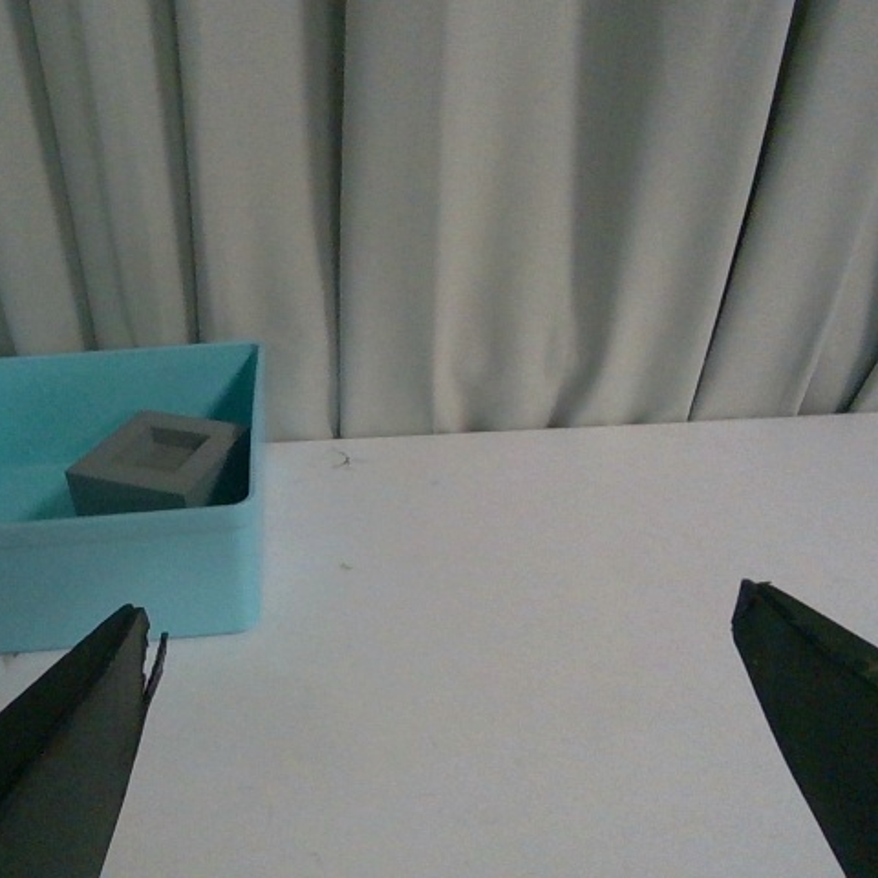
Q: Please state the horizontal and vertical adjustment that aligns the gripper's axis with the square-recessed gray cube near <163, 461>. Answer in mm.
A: left: 139 / down: 186
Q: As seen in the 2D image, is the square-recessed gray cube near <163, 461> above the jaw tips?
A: yes
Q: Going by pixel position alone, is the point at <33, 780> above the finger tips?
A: no
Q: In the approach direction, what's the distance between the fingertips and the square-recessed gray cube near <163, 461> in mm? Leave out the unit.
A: 347
